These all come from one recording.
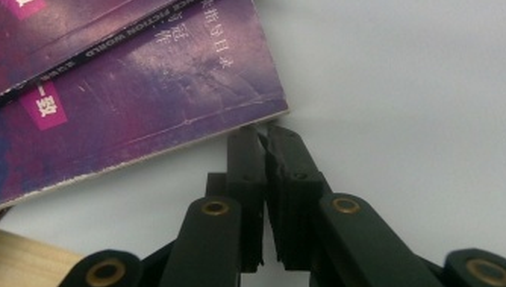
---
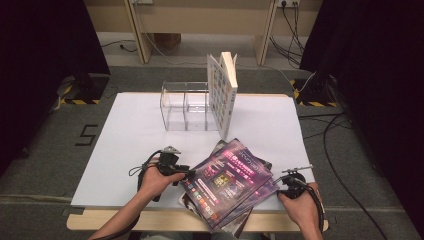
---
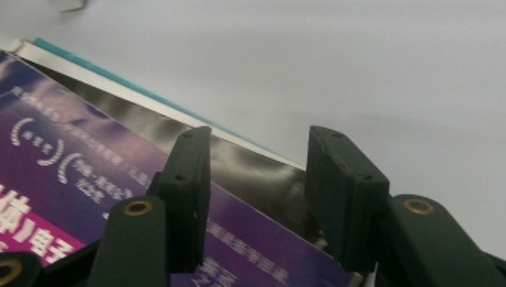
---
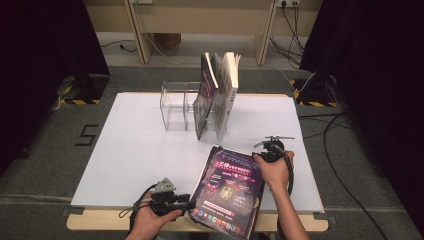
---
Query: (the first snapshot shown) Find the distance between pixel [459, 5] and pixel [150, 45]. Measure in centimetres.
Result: ~12 centimeters
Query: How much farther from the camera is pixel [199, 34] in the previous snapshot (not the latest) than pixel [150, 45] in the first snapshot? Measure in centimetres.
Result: 6 centimeters
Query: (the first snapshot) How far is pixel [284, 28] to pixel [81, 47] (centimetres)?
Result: ~8 centimeters
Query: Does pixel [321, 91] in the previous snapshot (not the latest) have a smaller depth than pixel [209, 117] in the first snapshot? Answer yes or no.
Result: No
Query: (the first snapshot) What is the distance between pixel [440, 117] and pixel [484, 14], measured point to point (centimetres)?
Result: ~4 centimeters
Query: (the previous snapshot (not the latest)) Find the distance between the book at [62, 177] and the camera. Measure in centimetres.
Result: ~13 centimeters
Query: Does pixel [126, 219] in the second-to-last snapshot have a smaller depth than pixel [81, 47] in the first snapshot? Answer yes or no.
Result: Yes
